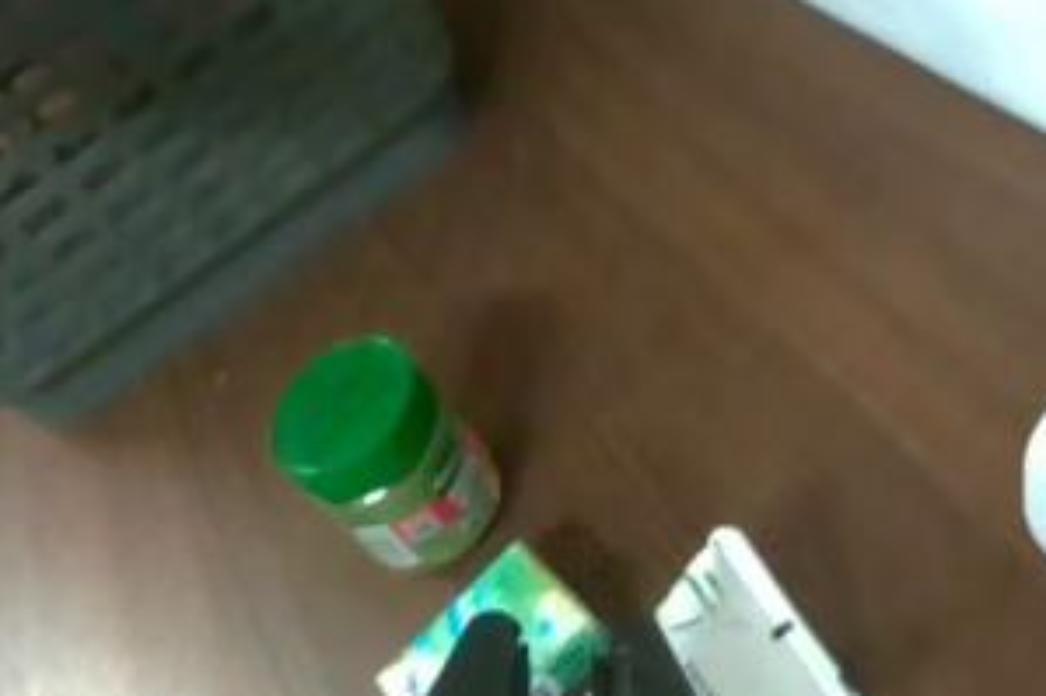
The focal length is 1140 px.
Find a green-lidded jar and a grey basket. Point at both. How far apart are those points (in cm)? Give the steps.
Green-lidded jar: pixel (372, 445), depth ≈ 42.8 cm
Grey basket: pixel (61, 15), depth ≈ 52.6 cm
Gap across the image ≈ 24.3 cm
Depth gap = 52.6 - 42.8 = 9.8 cm
Distance = √(gap across the image² + depth gap²) = √(24.3² + 9.8²) = 26.2 cm
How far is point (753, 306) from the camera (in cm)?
50.7
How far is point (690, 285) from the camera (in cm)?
53.2
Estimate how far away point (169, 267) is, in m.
0.64
